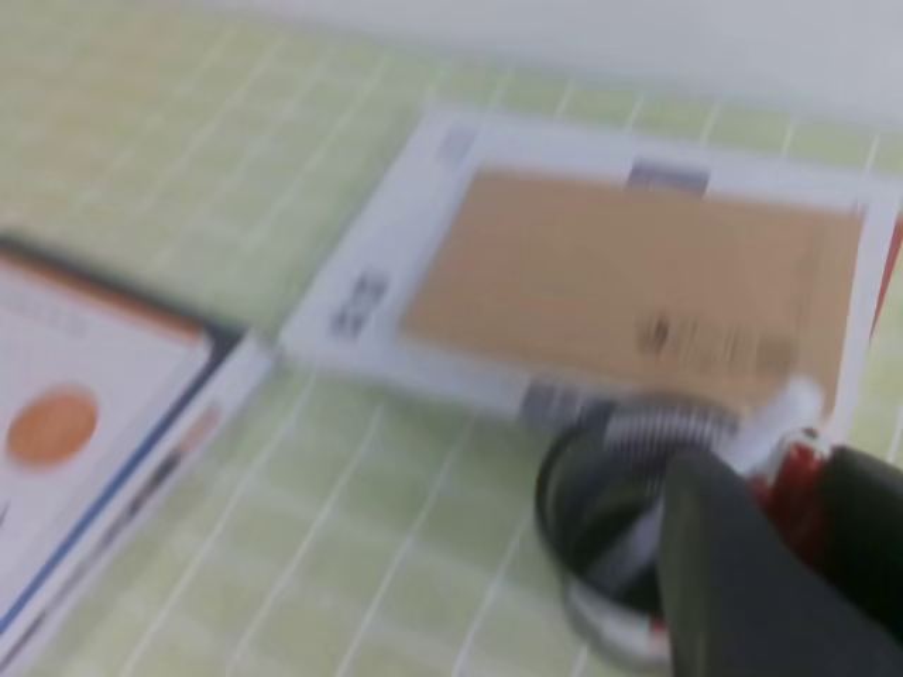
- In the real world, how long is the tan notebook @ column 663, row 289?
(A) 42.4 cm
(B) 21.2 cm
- B
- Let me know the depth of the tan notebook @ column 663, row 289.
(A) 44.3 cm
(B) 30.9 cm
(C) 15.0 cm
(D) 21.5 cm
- A
